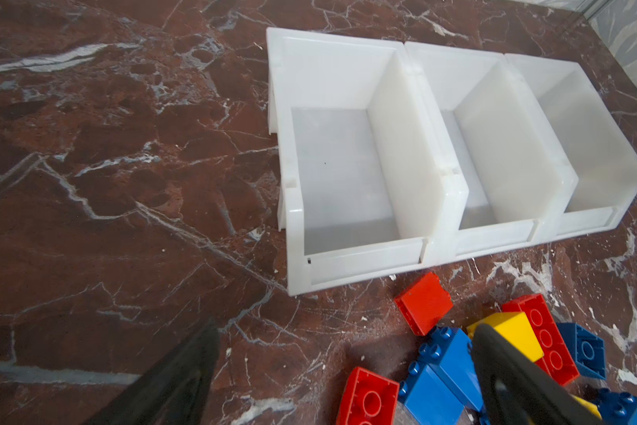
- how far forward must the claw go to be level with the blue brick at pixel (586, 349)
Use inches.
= 3.6
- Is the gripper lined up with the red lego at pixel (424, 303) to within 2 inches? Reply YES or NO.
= NO.
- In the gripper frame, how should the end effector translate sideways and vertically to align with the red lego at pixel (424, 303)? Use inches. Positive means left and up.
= [-2.7, -3.6]
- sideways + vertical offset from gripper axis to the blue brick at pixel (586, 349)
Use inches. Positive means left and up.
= [-8.9, -5.8]
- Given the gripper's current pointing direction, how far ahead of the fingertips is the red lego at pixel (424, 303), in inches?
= 3.7
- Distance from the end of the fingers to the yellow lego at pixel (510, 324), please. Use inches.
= 7.6
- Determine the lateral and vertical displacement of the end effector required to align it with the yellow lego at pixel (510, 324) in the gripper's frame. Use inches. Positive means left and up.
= [-5.5, -4.1]
